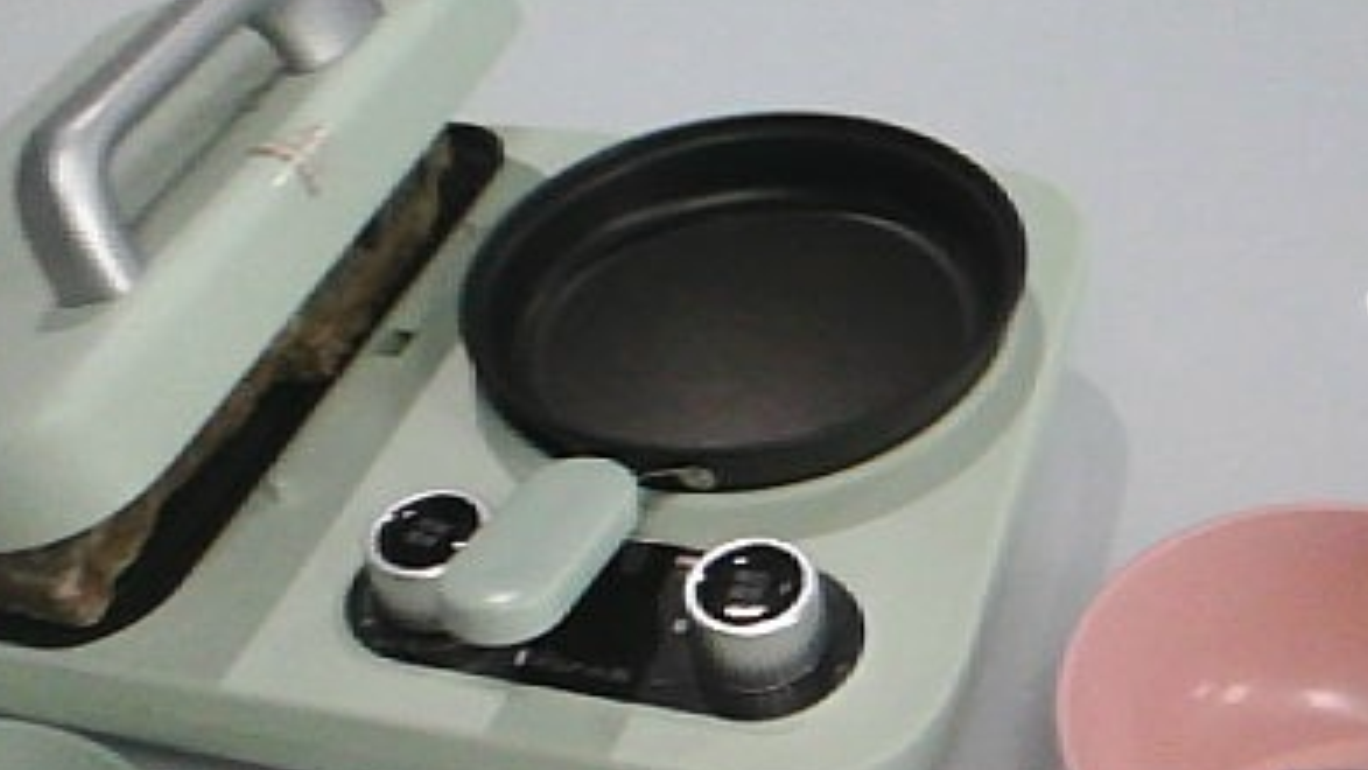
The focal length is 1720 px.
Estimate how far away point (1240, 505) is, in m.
0.513
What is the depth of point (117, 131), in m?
0.419
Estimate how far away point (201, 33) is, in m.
0.448
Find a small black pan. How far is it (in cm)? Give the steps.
Pixel: (746, 299)
Edges: (463, 301), (1016, 301)
Span in the image = 1016 − 463 = 553 px
Actual span ≈ 16.0 cm
Depth = focal length × actual span ÷ span in the image = 1720 × 16.0 ÷ 553 = 49.8 cm
